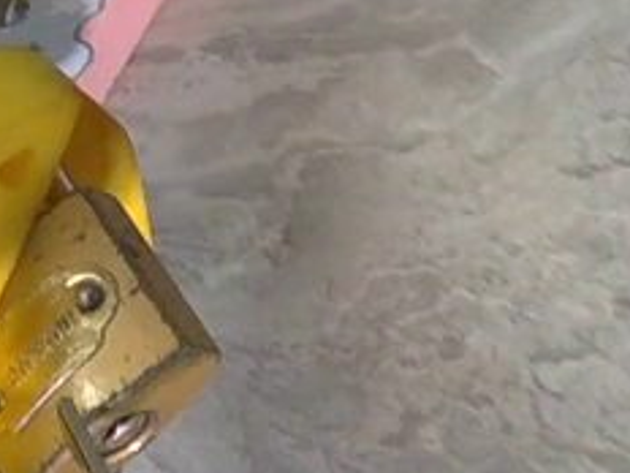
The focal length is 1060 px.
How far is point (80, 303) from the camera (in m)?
0.118
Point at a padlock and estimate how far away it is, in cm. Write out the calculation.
Position in the image: (85, 352)
Endpoints: (0, 299), (148, 439)
Apparent size = √((148 − 0)² + (439 − 299)²) = 204 px
Real size ≈ 2.3 cm
Distance from the camera = focal length × real size ÷ apparent size = 1060 × 2.3 ÷ 204 = 12.0 cm
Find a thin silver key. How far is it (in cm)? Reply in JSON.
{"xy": [101, 468], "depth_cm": 10.9}
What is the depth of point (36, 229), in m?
0.125
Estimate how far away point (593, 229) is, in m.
0.111
